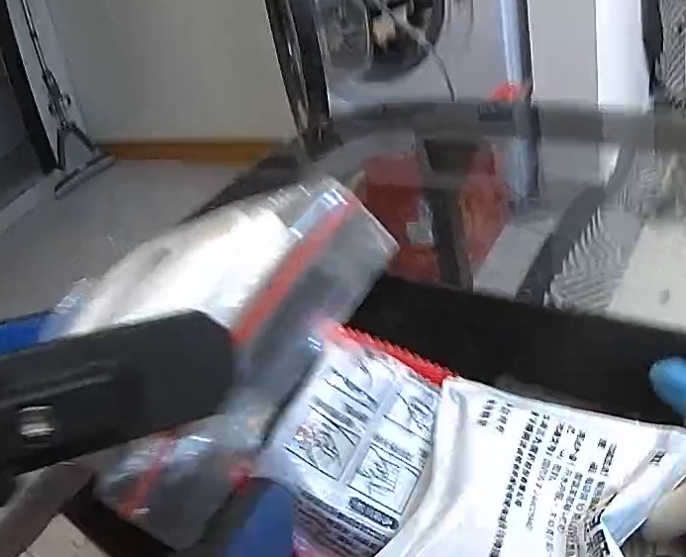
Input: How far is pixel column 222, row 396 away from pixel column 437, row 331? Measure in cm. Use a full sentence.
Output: The distance from pixel column 222, row 396 to pixel column 437, row 331 is 10.2 cm.
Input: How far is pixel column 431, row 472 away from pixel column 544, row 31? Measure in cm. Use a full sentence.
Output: The distance from pixel column 431, row 472 to pixel column 544, row 31 is 103.3 cm.
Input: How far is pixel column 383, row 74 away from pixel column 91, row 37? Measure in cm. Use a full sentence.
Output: The distance from pixel column 383, row 74 to pixel column 91, row 37 is 127.8 cm.
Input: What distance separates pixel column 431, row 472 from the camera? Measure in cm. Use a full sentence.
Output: The range from the camera to pixel column 431, row 472 is 13.3 cm.
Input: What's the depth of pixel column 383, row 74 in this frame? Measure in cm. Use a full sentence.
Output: The camera is separated from pixel column 383, row 74 by 119.0 cm.
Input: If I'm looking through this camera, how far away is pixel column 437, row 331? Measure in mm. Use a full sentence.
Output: Seen from the camera, pixel column 437, row 331 lies at a depth of 194 mm.
